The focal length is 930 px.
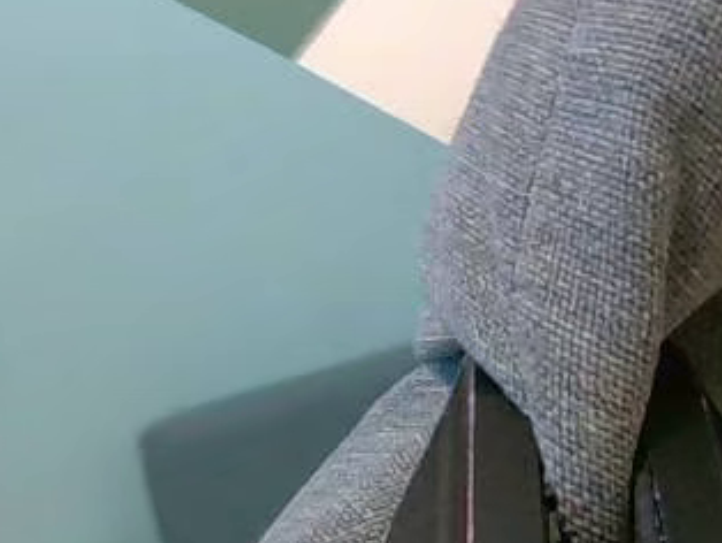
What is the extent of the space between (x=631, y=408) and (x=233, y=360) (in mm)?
860

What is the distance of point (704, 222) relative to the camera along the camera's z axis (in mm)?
80

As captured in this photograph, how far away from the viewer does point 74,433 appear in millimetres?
905

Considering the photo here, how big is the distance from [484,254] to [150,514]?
34.38 inches

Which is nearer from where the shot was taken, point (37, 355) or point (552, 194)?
point (552, 194)

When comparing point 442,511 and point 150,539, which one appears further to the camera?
point 150,539

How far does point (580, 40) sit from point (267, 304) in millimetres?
854

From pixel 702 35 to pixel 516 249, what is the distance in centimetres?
2.5

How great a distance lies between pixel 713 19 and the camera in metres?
0.08

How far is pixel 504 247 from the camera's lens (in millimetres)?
82

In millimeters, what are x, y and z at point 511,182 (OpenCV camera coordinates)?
(14, -8, 83)

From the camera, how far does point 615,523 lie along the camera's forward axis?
75 millimetres

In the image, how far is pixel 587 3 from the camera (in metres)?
0.08

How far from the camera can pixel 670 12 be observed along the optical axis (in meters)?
0.08

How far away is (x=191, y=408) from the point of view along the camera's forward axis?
36.07 inches

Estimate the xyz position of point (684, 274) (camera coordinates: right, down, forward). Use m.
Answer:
(0.029, 0.000, 0.082)

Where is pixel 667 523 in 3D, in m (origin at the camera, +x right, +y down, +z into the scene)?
(0.024, 0.019, 0.070)

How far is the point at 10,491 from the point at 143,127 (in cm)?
35.2

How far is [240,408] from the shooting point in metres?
0.91
